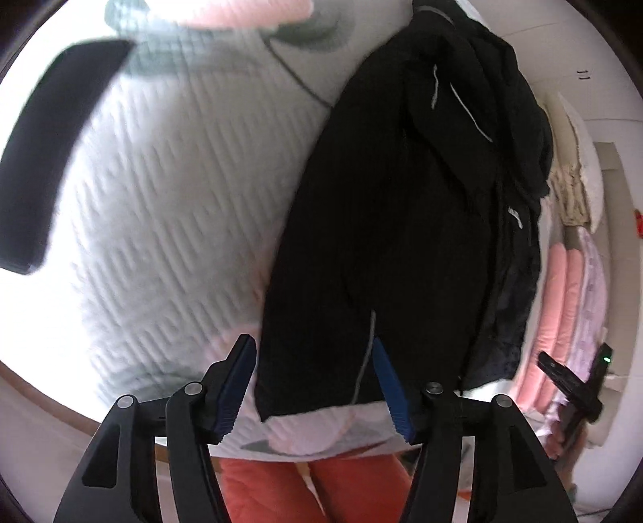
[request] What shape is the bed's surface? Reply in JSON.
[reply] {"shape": "flat and roughly rectangular"}
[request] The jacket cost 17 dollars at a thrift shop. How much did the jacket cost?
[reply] 17 dollars
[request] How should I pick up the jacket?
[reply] Grip a fold of the fabric near the hem or shoulder and lift slowly so it doesn't snag.
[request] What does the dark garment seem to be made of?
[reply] It seems to be made of soft woven or knit fabric.
[request] Tell me the distance from the viewpoint to the quilted bed cover @ (161, 201). Answer in inches.
[reply] The depth is 3.6 in.
